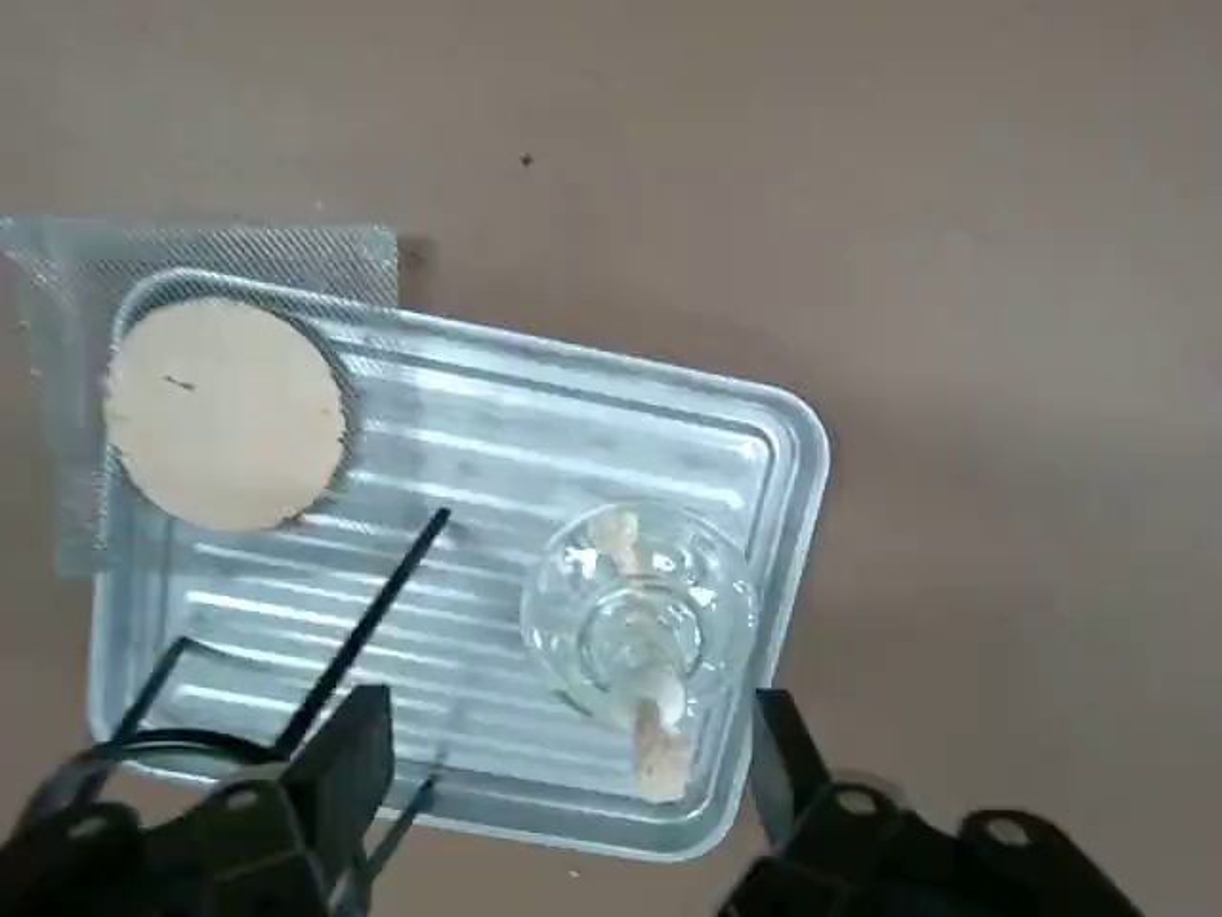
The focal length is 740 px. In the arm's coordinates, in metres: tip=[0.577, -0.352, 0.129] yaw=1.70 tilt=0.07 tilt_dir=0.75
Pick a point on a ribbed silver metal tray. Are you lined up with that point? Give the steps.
Ribbed silver metal tray: pixel (516, 430)
Where the gripper would land: (584, 541)
Offset right in the picture ≈ -0.025 m
Offset up in the picture ≈ 0.043 m
Picture right, in the arm's axes = (cos(yaw), sin(yaw)) = (cos(1.70), sin(1.70)) = (-0.129, 0.992)
Picture up, in the arm's axes = (-sin(yaw), cos(yaw)) = (-0.992, -0.129)
Move = offset right · picture right + offset up · picture up = -0.025 · (-0.129, 0.992) + 0.043 · (-0.992, -0.129) = (-0.039, -0.030) m
Target = tip + move = (0.577, -0.352) + (-0.039, -0.030) = (0.538, -0.382) m
Distance to move = √((-0.039)² + (-0.030)²) = 0.049 m
Lined up (within 0.02 m)? 0.049 ≥ 0.02, so no
